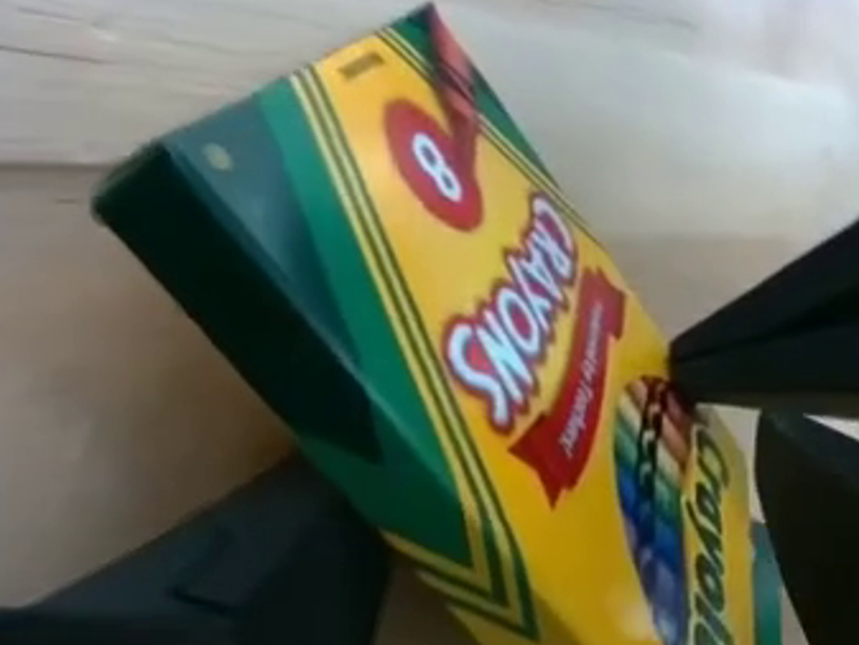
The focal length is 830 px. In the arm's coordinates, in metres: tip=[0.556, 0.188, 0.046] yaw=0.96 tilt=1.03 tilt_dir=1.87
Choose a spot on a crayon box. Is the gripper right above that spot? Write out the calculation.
Crayon box: pixel (475, 381)
Going straight down, the gripper lands at: (580, 439)
Gap right in the image: about -0.029 m
Gap up in the image: about 0.001 m
Image right, in the arm's axes = (cos(yaw), sin(yaw)) = (cos(0.96), sin(0.96)) = (0.574, 0.819)
Image up, in the arm's axes = (-sin(yaw), cos(yaw)) = (-0.819, 0.574)
Move = gap right * image right + gap up * image up = -0.029 * (0.574, 0.819) + 0.001 * (-0.819, 0.574) = (-0.017, -0.023) m
Target = tip + move = (0.556, 0.188) + (-0.017, -0.023) = (0.539, 0.165) m
Length of the move = sqrt((-0.017)^2 + (-0.023)^2) = 0.029 m
Lined up (within 0.02 m)? 0.029 >= 0.02, so no
